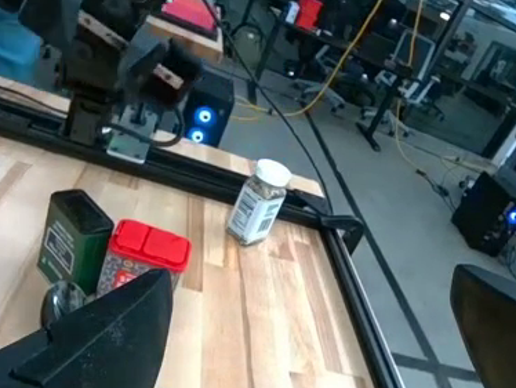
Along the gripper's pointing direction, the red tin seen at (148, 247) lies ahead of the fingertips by 24 centimetres.
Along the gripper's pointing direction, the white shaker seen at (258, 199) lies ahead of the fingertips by 43 centimetres.
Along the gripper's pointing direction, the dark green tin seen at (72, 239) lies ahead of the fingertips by 24 centimetres.
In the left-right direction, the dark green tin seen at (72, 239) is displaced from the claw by 18 centimetres left.
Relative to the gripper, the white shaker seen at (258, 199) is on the left.
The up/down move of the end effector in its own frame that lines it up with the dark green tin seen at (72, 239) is 9 centimetres down.
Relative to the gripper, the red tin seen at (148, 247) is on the left.
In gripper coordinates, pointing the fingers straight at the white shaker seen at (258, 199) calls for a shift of 4 centimetres left and 12 centimetres down.
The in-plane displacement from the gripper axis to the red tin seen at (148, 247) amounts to 12 centimetres left and 10 centimetres down.
